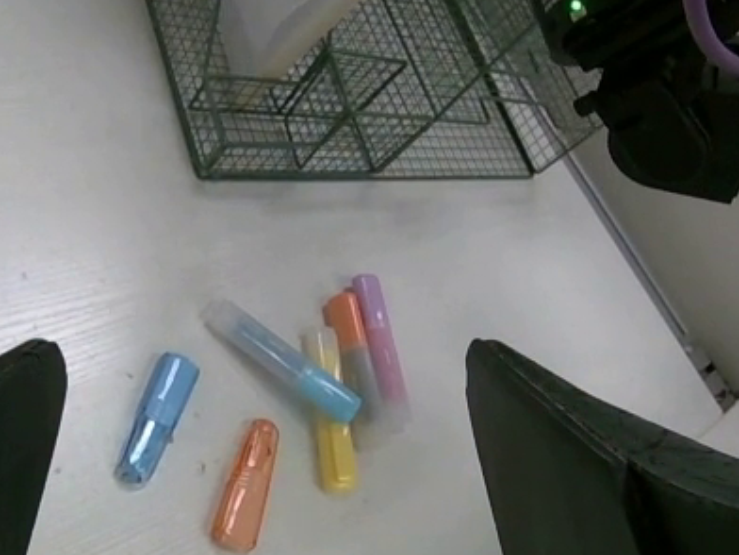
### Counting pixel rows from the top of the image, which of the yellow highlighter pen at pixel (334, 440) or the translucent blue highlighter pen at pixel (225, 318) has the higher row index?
the yellow highlighter pen

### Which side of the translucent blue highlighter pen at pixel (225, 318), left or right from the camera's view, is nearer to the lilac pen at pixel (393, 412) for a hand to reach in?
right

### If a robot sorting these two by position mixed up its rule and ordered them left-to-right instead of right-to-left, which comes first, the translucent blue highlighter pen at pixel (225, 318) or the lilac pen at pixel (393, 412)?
the translucent blue highlighter pen

